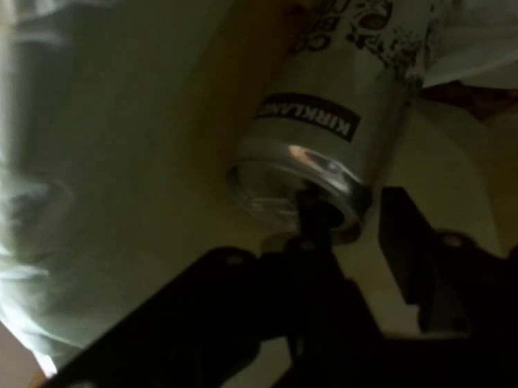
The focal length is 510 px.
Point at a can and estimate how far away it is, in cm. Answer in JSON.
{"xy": [317, 140], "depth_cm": 15.6}
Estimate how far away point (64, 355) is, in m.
0.14
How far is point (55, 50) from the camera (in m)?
0.09
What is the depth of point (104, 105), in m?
0.12
